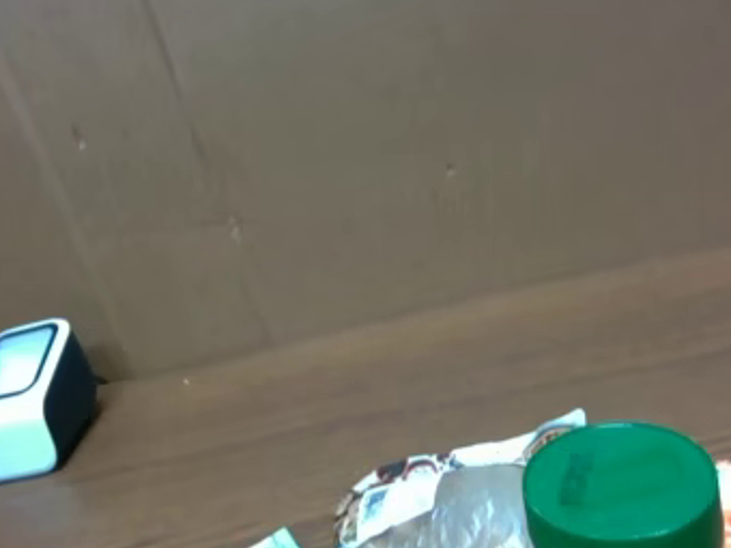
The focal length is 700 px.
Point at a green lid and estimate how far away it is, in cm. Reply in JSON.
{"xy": [622, 491], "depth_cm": 23.8}
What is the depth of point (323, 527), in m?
0.399
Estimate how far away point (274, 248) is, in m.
0.613
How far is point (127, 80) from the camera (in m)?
0.562
